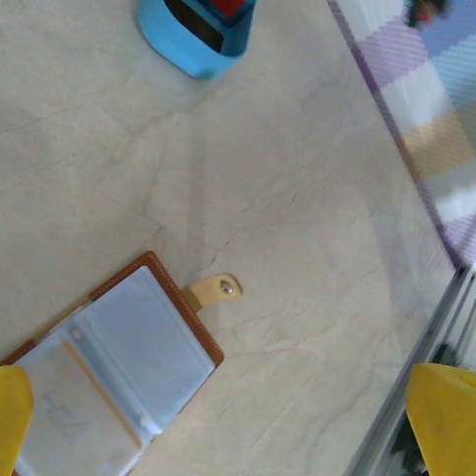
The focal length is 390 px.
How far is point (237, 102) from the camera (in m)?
0.41
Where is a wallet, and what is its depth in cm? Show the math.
Pixel: (119, 364)
Endpoints: (72, 310), (165, 429)
Apparent span = sqrt((165 - 72)^2 + (429 - 310)^2) = 151 px
Real span: about 10.0 cm
Depth = focal length * real span / apparent span = 390 * 10.0 / 151 = 25.8 cm
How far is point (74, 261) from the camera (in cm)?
25.9
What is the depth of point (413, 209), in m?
0.60
